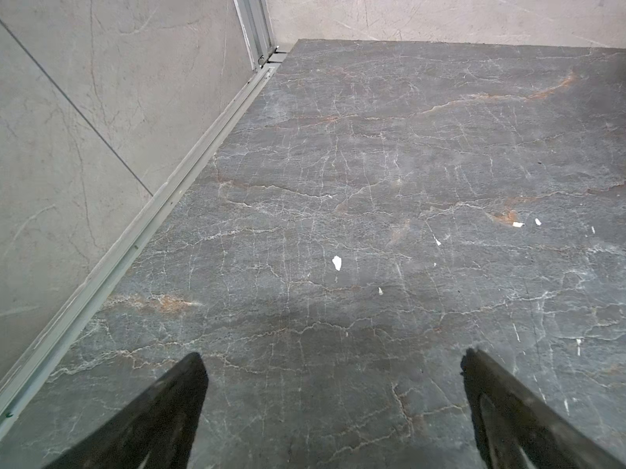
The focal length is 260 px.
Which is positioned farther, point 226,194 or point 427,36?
point 427,36

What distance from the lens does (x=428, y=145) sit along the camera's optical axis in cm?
22.5

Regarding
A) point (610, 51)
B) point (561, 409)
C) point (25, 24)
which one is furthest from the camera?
point (610, 51)

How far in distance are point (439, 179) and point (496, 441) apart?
16.7 cm

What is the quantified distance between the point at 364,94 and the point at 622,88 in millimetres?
257

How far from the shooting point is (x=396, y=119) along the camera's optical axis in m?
0.251

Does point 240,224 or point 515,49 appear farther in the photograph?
point 515,49

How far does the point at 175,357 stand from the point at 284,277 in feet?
0.244

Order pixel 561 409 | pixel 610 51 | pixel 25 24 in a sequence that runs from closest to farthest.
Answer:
pixel 561 409 < pixel 25 24 < pixel 610 51

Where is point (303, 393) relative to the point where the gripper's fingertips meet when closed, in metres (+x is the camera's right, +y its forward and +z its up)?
(-0.012, 0.044, -0.031)

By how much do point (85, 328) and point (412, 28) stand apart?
1.450 feet

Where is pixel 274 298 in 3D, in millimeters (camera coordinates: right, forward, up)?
(-23, 172, -38)

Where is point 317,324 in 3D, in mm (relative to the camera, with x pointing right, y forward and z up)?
(3, 159, -50)

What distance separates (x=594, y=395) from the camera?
0.119 metres

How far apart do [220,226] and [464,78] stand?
11.60 inches

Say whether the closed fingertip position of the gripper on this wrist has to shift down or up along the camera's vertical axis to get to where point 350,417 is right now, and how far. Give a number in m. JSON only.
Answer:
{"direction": "down", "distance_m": 0.038}

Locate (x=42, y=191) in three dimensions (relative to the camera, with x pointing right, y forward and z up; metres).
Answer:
(-0.211, 0.223, 0.032)

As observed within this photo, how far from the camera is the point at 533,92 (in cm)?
24.6

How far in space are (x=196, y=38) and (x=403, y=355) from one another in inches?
15.27

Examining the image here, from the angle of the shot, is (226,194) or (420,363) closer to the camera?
(420,363)

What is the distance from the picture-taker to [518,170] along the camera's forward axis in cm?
19.7

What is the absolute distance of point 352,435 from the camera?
0.128 metres

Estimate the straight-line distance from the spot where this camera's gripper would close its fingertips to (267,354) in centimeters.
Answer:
6.9

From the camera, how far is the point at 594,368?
0.408 feet

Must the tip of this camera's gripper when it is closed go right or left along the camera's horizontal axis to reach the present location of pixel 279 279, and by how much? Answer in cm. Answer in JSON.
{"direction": "left", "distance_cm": 3.0}

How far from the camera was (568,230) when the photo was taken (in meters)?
0.164

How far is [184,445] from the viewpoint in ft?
0.302
